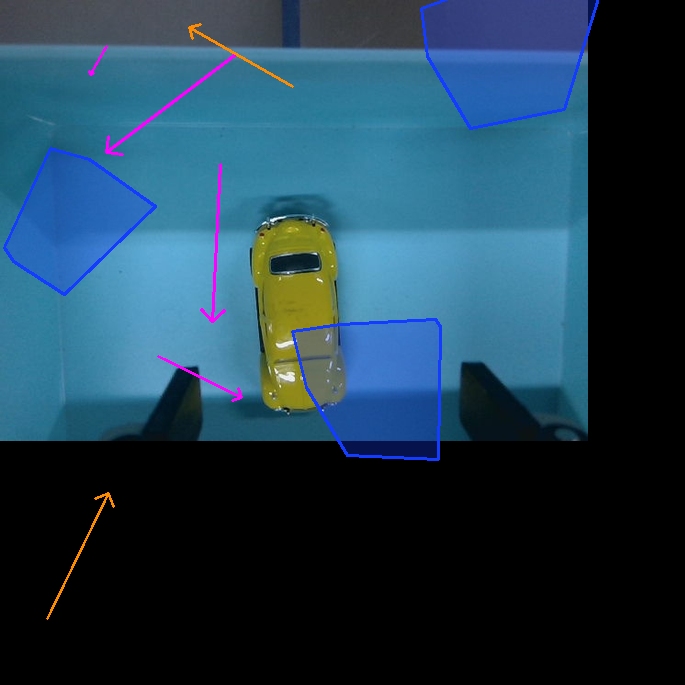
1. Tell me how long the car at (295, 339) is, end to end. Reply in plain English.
The overall length of the car at (295, 339) works out to 0.098 m.
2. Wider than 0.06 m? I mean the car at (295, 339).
nope
